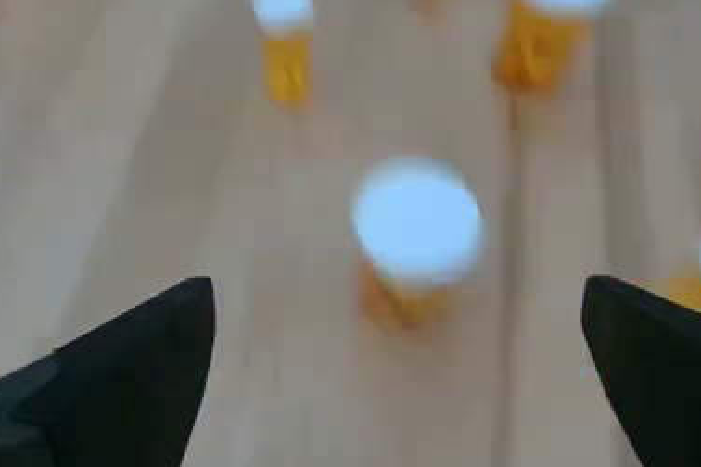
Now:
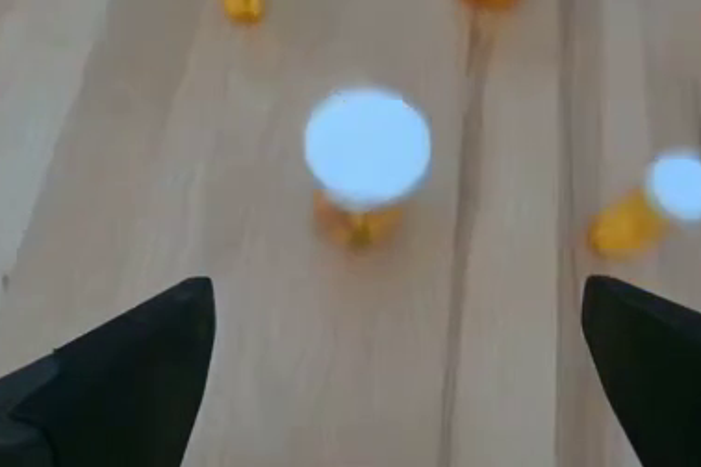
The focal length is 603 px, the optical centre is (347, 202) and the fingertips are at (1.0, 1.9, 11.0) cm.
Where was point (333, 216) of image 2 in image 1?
[377, 294]
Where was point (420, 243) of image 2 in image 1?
[466, 330]
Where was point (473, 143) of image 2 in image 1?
[517, 222]
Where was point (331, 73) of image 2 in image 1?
[374, 154]
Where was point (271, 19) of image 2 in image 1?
[316, 103]
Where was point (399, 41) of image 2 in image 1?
[441, 123]
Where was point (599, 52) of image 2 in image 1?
[638, 136]
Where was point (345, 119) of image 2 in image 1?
[396, 194]
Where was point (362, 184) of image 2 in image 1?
[409, 254]
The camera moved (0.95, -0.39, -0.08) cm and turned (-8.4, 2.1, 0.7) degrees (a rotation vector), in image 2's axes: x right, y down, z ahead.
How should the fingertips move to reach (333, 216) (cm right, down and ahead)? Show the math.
Same point in image 1: (377, 294)
Lens distortion: small
With the camera's turn undone = (377, 294) rotated by (8.4, -2.1, -0.7) degrees = (355, 205)
Parallax in x = 355 - 333 = 22 px
Pixels from centre = 355 - 347 = 8 px
Depth = (focal length * move right - pixels from centre * move ahead) / parallax = (603 * 0.95 - 8 * (-0.08)) / 22 = (572.85 - (-0.64)) / 22 = 573.49 / 22 = 26.1 cm
Right of the camera = (x - centre x) * depth / focal length = (333 - 347) * 26.1 / 603 = -0.6 cm
Down from the camera = (y - centre y) * depth / focal length = (216 - 202) * 26.1 / 603 = 0.6 cm
From the fingertips = (right, down, depth) - fingertips = (-0.6, 0.6, 26.1) - (1.0, 1.9, 11.0) = (-1.6, -1.3, 15.1) cm
Between the fingers? no
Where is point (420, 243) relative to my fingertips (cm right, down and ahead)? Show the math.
Same point in image 1: (466, 330)
Lens distortion: small
With the camera's turn undone = (466, 330) rotated by (8.4, -2.1, -0.7) degrees = (442, 238)
Parallax in x = 442 - 420 = 22 px
Pixels from centre = 442 - 347 = 95 px
Depth = (focal length * move right - pixels from centre * move ahead) / parallax = (603 * 0.95 - 95 * (-0.08)) / 22 = (572.85 - (-7.6)) / 22 = 580.45 / 22 = 26.4 cm
Right of the camera = (x - centre x) * depth / focal length = (420 - 347) * 26.4 / 603 = 3.2 cm
Down from the camera = (y - centre y) * depth / focal length = (243 - 202) * 26.4 / 603 = 1.8 cm
From the fingertips = (right, down, depth) - fingertips = (3.2, 1.8, 26.4) - (1.0, 1.9, 11.0) = (2.2, -0.1, 15.4) cm
Between the fingers? no
